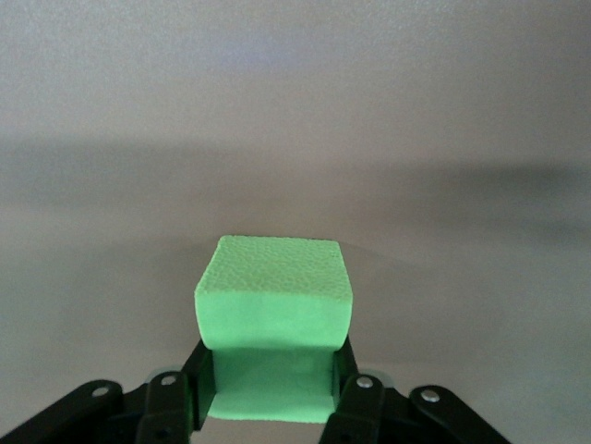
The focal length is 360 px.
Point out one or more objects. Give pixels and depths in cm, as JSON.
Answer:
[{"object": "green block", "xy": [274, 314], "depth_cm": 13.4}]

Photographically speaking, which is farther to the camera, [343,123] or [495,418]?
[495,418]

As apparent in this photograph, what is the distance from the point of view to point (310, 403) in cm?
14.4

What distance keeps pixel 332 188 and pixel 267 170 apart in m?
0.032

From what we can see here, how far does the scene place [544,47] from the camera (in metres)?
0.149

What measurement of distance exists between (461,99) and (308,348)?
0.124 meters

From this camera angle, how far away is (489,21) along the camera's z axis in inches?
5.73

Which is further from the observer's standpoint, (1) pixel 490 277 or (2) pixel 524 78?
(1) pixel 490 277

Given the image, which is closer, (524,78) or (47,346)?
(524,78)

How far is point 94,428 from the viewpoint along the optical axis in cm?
9.9

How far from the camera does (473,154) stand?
0.165 metres

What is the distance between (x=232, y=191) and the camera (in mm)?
172

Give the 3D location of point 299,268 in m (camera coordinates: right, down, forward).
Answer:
(0.001, 0.018, 0.151)

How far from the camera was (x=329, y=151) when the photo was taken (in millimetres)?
165

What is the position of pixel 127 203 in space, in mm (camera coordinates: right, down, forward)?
(-83, -11, 174)

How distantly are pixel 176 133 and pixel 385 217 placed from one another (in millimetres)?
106

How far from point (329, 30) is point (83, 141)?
12.1 centimetres

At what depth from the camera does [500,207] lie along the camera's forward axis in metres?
0.174
